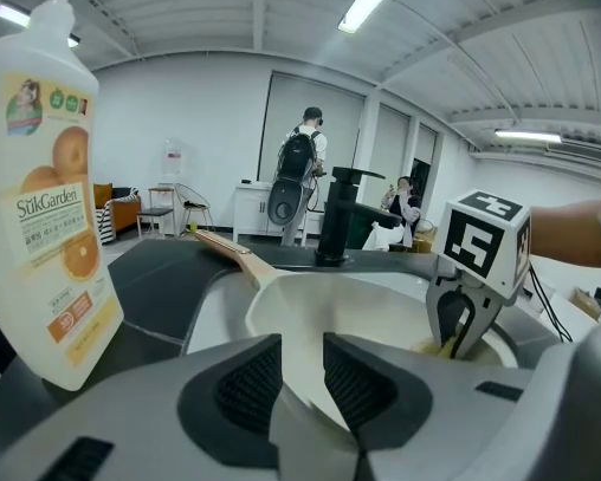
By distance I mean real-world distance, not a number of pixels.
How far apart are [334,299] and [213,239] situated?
248 millimetres

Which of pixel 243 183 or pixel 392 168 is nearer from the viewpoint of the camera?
pixel 243 183

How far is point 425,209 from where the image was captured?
3.275 meters

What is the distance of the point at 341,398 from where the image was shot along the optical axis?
0.079m

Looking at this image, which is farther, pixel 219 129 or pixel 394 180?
pixel 394 180

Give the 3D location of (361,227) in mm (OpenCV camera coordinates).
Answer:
(749, -163, 2135)

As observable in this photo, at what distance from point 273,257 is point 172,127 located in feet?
9.547

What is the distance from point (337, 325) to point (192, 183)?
2.728m

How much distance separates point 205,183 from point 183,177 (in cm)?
33.0

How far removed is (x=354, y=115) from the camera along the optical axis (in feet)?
8.628

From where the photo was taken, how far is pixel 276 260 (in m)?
0.318

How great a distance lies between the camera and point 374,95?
2.410 m

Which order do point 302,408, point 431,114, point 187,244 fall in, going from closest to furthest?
point 302,408, point 187,244, point 431,114

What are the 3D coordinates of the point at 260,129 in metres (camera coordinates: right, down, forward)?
(-0.556, -1.583, 2.285)

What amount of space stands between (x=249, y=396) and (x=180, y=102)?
10.515ft

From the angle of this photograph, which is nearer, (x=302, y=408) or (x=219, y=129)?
(x=302, y=408)

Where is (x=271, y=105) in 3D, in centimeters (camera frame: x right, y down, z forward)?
(-43.2, -205.1, 234.1)

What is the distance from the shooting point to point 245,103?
2120 millimetres

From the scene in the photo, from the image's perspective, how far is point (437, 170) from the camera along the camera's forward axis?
117.51 inches

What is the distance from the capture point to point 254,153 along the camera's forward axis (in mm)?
2367

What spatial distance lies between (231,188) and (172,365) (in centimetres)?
268.0

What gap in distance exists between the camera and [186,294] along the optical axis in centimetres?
19.2

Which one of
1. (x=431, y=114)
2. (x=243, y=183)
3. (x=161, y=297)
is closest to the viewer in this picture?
(x=161, y=297)
